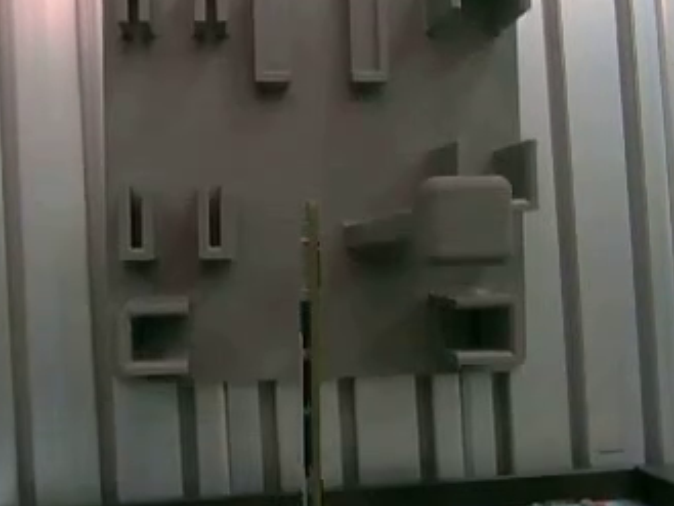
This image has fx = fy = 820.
which of the spot at (3, 230) and the spot at (640, 156) does the camera see from farther away
Answer in a sentence.
Answer:
Between the spot at (3, 230) and the spot at (640, 156), the greater distance from the camera belongs to the spot at (640, 156).
Say the depth of the spot at (369, 203). Answer in a sentence.
Answer:
Looking through the camera, the spot at (369, 203) is about 40.5 cm away.
What distance is the spot at (504, 80) from the camera at? Answer in a sentence.
Answer:
The z-distance from the camera to the spot at (504, 80) is 41.9 cm.
In this picture, how far from the camera is the spot at (209, 277)? Answer in a sentence.
Answer:
The estimated depth of the spot at (209, 277) from the camera is 39.2 cm.
Need depth of the spot at (455, 349) from the camera. Answer in a sentence.
Answer:
The estimated depth of the spot at (455, 349) from the camera is 39.7 cm.
Guess how far the spot at (179, 275) is from the lens. Answer in a sentence.
Answer:
The range from the camera to the spot at (179, 275) is 38.9 cm.
